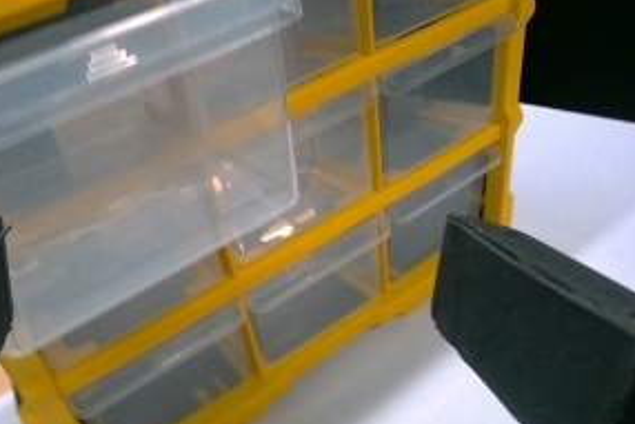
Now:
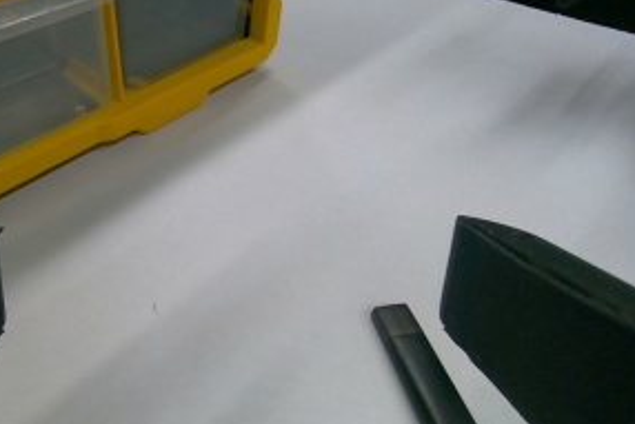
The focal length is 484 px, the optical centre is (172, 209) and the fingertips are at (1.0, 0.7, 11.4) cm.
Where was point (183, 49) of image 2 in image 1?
[430, 245]
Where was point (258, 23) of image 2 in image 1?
[492, 211]
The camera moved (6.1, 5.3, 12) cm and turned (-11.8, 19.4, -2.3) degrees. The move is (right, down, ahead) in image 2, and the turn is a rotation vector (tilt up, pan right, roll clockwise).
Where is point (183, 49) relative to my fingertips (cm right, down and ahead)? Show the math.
Match in image 1: (430, 245)
Lens distortion: small
Corrected for the turn = (430, 245) rotated by (11.8, -19.4, 2.3) degrees = (246, 152)
Shift in y = 152 − 49 = 103 px
Pixels from centre = 152 − 209 = -57 px
Depth = (focal length × move down − pixels from centre × move ahead) / shift = (484 × 5.3 − (-57) × 12) / 103 = (2565.2 − (-684)) / 103 = 3249.2 / 103 = 31.5 cm
Right of the camera = (x − centre x) × depth / focal length = (183 − 172) × 31.5 / 484 = 0.7 cm
Down from the camera = (y − centre y) × depth / focal length = (49 − 209) × 31.5 / 484 = -10.4 cm
Offset = (right, down, depth) − fingertips = (0.7, -10.4, 31.5) − (1.0, 0.7, 11.4) = (-0.3, -11.1, 20.1) cm
Between the fingers? no
